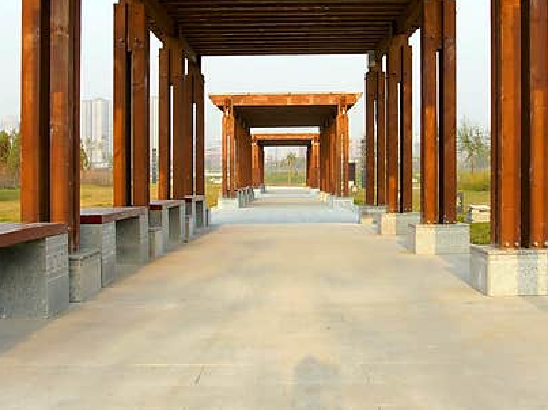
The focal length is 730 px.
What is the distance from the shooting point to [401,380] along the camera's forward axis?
4760mm

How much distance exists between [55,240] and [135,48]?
20.8 feet

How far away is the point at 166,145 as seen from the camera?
16.4 m

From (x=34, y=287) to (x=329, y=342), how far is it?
306 centimetres

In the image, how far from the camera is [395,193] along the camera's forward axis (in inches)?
649

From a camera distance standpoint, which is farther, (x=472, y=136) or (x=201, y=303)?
(x=472, y=136)

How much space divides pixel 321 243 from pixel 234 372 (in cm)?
977

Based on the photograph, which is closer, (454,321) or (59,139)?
(454,321)

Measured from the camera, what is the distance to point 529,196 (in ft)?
27.3

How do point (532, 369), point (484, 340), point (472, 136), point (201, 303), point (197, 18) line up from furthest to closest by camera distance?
point (472, 136)
point (197, 18)
point (201, 303)
point (484, 340)
point (532, 369)

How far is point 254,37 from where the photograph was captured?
60.3 feet

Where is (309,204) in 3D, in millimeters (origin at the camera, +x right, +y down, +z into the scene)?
(1682, -42, 34294)

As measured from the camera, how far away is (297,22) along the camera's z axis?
16444mm

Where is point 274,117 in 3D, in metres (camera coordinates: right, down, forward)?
(0.01, -4.37, 36.02)

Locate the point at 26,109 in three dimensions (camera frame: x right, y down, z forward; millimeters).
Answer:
(-2754, -1070, 8110)

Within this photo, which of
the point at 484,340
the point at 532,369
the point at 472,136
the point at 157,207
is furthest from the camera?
the point at 472,136

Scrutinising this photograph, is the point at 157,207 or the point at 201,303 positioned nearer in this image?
the point at 201,303

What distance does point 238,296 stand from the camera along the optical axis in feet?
27.2

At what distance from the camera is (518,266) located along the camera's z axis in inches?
319

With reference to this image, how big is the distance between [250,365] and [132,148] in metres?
8.48

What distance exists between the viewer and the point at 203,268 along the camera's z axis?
36.2 feet

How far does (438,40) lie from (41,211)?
7609 millimetres

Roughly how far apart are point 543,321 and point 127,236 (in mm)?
7086
